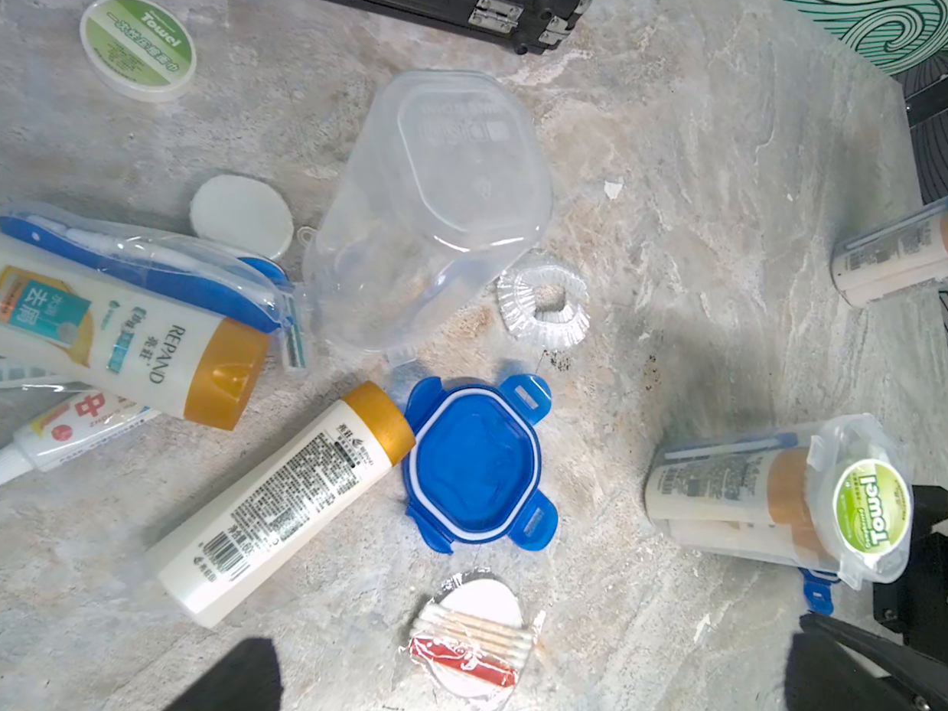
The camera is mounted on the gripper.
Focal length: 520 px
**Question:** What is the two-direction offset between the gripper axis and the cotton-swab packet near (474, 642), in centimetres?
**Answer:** left 3.1; down 17.3

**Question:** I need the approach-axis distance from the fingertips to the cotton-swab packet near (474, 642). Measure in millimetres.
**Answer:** 128

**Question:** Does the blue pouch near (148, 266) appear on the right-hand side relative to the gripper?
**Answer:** nope

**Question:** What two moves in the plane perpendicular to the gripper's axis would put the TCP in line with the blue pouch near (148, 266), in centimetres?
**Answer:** left 15.6; up 2.5

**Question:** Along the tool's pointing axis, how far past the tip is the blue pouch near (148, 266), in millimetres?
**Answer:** 142

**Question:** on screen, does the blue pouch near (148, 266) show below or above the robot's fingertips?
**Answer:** above

